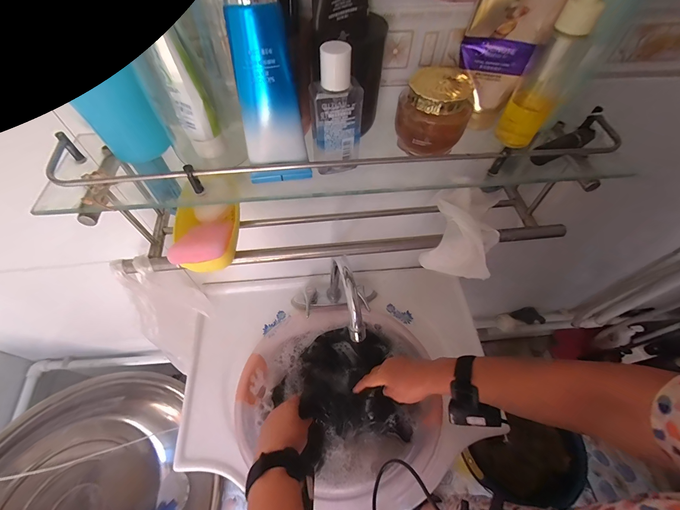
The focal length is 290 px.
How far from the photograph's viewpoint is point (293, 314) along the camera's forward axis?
0.633 meters

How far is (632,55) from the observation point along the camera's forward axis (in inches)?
13.41

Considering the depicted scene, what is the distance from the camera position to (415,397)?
0.450 m

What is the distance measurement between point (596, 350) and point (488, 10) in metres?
1.402

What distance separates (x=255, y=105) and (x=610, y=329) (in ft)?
4.739

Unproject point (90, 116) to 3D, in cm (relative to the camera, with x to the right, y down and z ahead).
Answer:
(-22.6, -12.6, 26.6)

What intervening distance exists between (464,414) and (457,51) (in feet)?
1.529

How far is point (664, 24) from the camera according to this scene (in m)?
0.306

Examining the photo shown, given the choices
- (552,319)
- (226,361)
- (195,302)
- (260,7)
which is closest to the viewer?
(260,7)

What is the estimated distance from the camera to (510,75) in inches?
12.01

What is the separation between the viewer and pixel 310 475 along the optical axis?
0.385 metres

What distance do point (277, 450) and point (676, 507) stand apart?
35.6 cm

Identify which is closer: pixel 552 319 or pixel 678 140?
pixel 678 140

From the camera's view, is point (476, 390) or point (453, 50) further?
point (476, 390)

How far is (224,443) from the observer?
1.755 feet

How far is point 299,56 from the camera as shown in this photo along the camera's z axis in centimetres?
27.1

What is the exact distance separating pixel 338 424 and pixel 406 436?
0.122 meters

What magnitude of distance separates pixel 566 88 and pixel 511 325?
0.895 meters

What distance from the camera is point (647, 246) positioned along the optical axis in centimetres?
84.4

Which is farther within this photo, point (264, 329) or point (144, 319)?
point (264, 329)

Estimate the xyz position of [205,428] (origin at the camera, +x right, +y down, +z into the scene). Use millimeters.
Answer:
(-246, 318, 536)

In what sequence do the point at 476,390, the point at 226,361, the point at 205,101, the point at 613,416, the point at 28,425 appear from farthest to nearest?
the point at 28,425
the point at 226,361
the point at 476,390
the point at 613,416
the point at 205,101

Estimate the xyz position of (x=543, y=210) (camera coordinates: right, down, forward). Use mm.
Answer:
(593, -130, 856)
